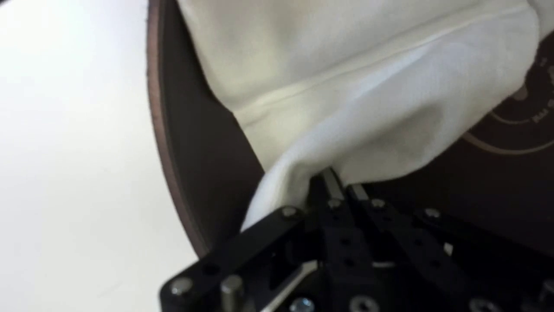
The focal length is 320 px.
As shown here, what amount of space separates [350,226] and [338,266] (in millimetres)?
27

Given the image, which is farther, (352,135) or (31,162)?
(31,162)

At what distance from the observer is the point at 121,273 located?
23.3 centimetres

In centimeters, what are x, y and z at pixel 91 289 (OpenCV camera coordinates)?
(-14.0, 10.1, 24.2)

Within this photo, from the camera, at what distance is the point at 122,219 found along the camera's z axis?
0.220 m

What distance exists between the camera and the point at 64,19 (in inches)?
7.51

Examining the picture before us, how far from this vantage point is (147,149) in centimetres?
20.3

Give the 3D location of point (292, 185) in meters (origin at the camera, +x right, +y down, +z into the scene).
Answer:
(0.007, 0.013, 0.142)

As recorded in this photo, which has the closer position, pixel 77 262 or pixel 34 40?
pixel 34 40

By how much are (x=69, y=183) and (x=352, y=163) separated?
19.4 cm

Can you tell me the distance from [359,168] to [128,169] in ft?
0.485

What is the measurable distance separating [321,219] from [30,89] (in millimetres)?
209

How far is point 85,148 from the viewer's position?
0.212 metres

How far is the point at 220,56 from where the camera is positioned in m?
0.157

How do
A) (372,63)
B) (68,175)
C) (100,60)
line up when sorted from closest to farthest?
(372,63) < (100,60) < (68,175)

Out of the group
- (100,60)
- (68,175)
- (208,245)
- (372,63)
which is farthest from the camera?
(68,175)

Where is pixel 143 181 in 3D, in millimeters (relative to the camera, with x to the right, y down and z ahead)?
(-88, 16, 209)

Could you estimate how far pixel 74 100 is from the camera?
0.204m

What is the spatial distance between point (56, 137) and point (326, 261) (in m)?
0.209

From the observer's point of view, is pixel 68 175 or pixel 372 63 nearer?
pixel 372 63

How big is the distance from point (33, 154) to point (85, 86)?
0.068 meters

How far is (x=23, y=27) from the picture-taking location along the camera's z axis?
197 mm

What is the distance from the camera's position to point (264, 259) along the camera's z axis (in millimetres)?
106
